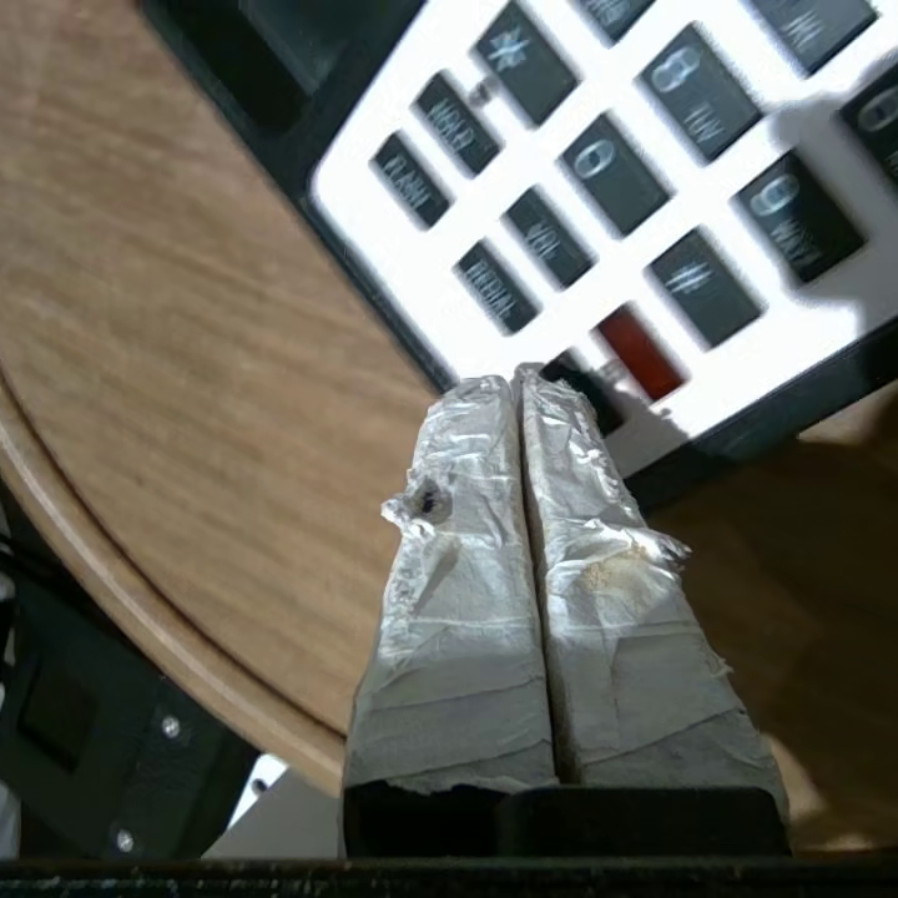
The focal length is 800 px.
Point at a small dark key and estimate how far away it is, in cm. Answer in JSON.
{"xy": [571, 376], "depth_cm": 11.8}
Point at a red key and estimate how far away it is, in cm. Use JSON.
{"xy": [635, 348], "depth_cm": 11.1}
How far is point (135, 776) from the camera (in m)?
0.467
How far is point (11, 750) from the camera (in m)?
0.505
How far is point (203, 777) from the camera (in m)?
0.450
